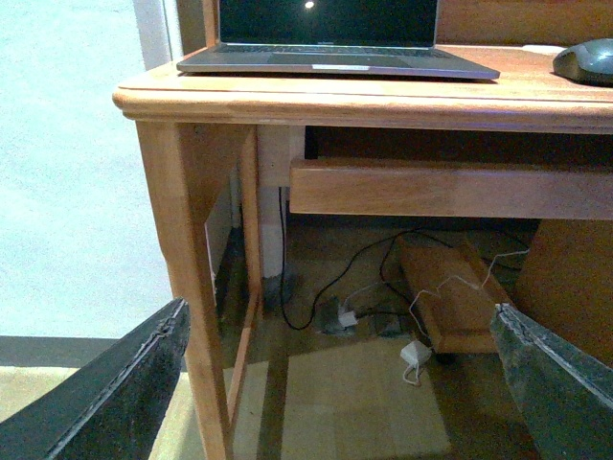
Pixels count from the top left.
* **lateral move to align with the mouse located at (584, 60):** 256mm to the right
* **forward fingertip travel left to the table leg located at (187, 268):** 251mm
* **the table leg located at (187, 268) left/right of gripper:** left
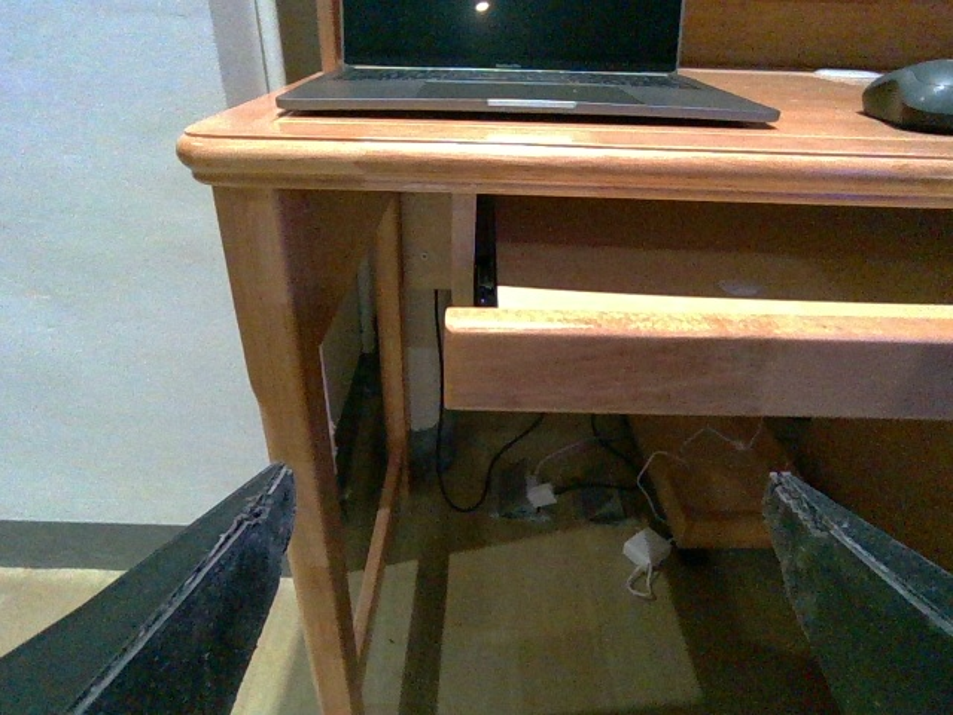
* **lateral move to align with the tray located at (702, 359):** 87mm to the right
* **forward fingertip travel left to the tray located at (702, 359):** 140mm
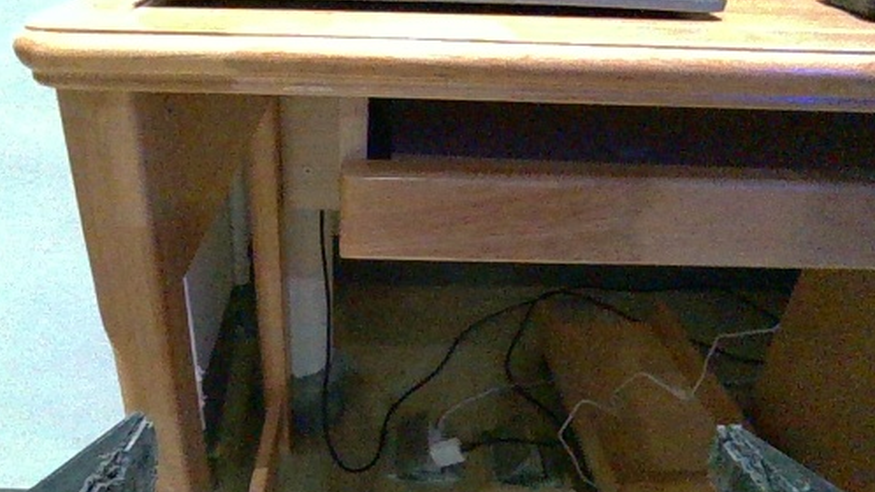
* **lateral move to align with the desk leg located at (151, 345):** 131mm to the left
* **forward fingertip travel left to the desk leg located at (151, 345):** 251mm
